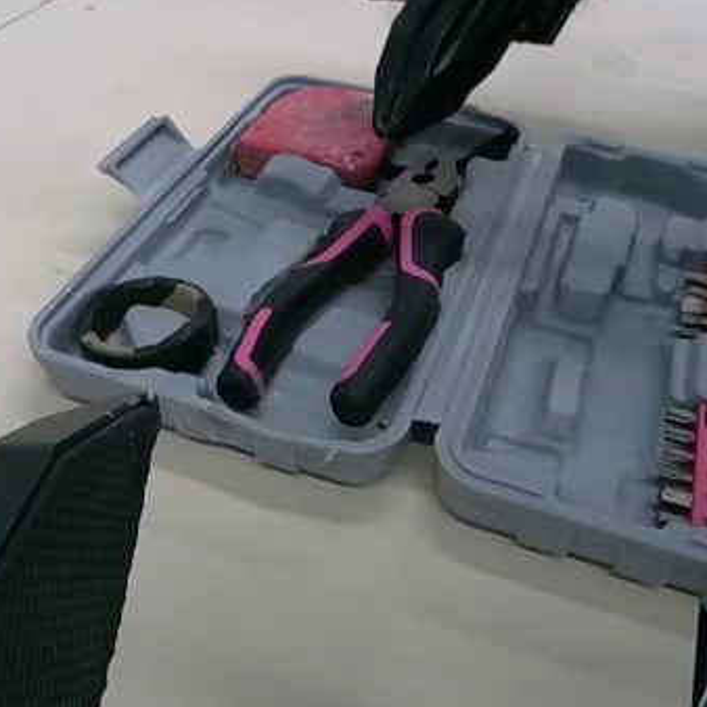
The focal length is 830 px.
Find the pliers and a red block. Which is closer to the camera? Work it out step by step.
Pliers: pixel (408, 220), depth: about 29.2 cm
Red block: pixel (316, 124), depth: about 34.6 cm
Comparison: 29.2 < 34.6
Closer: pliers
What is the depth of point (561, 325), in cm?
28.3
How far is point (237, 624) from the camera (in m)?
0.21
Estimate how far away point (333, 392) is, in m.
0.23
